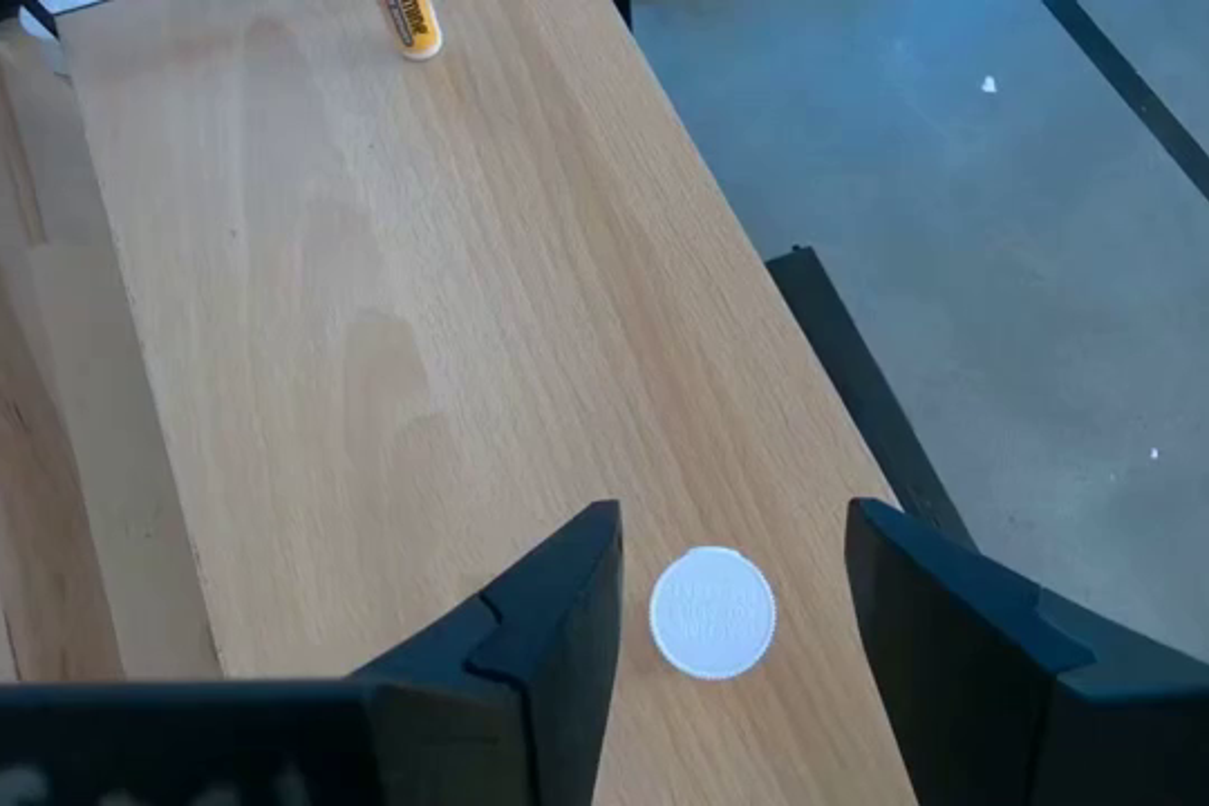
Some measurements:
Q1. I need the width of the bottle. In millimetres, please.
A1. Approx. 26 millimeters.

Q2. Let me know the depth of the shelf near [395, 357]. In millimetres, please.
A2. Approx. 230 millimeters.

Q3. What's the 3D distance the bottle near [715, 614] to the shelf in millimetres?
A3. Approx. 140 millimeters.

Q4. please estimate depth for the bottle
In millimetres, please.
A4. Approx. 148 millimeters.

